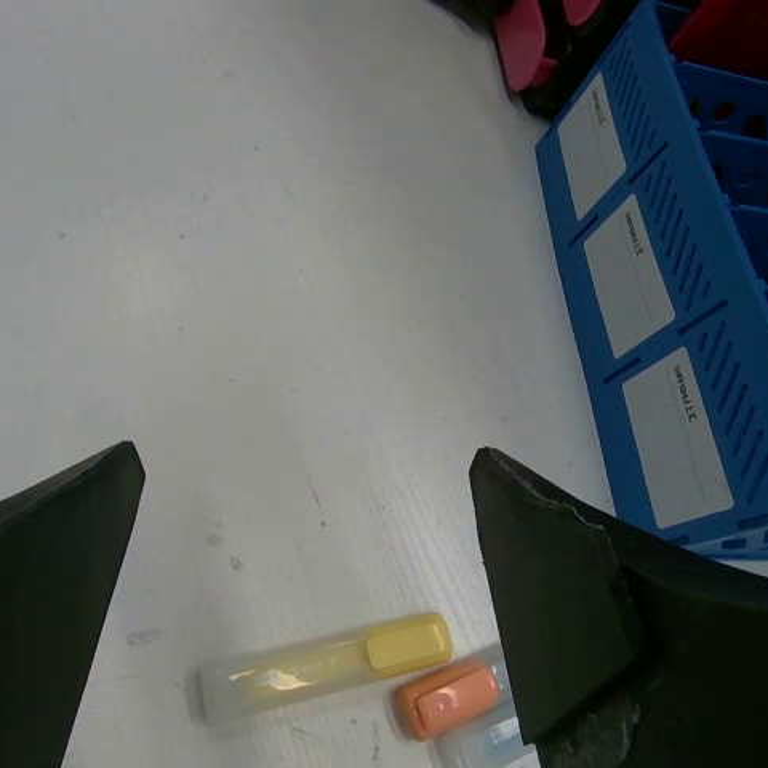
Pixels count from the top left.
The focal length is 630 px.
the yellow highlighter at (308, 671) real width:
0.9 inches
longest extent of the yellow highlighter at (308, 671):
4.5 inches
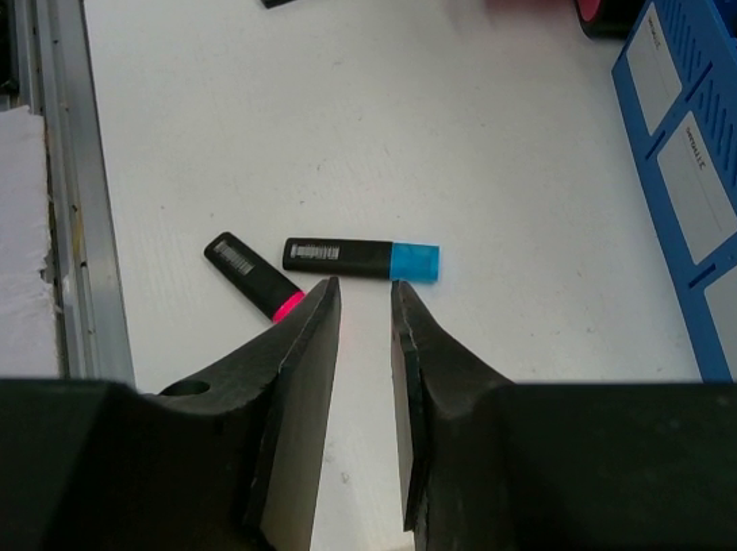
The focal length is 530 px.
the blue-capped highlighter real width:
0.9 inches
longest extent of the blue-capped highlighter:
4.1 inches
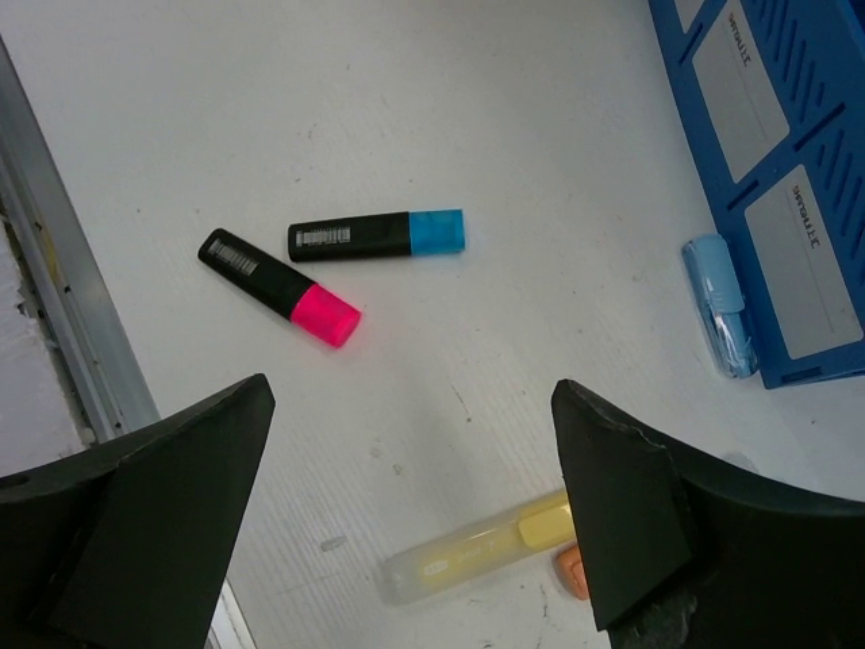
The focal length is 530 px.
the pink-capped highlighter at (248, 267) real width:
1.0 inches
